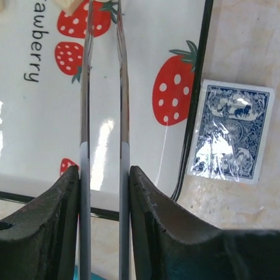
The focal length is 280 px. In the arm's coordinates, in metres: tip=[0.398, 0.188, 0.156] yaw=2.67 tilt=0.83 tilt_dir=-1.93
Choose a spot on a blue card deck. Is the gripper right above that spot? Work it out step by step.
Blue card deck: pixel (230, 130)
Where the gripper would land: (124, 146)
Error right in the picture ≈ 0.098 m
Error up in the picture ≈ 0.017 m
Picture right, in the arm's axes = (cos(yaw), sin(yaw)) = (cos(2.67), sin(2.67)) = (-0.891, 0.454)
Picture up, in the arm's axes = (-sin(yaw), cos(yaw)) = (-0.454, -0.891)
Move = error right · picture right + error up · picture up = 0.098 · (-0.891, 0.454) + 0.017 · (-0.454, -0.891) = (-0.095, 0.029) m
New position = tip + move = (0.398, 0.188) + (-0.095, 0.029) = (0.303, 0.217) m
Distance to move = √((-0.095)² + 0.029²) = 0.099 m
Lined up (within 0.02 m)? 0.099 ≥ 0.02, so no
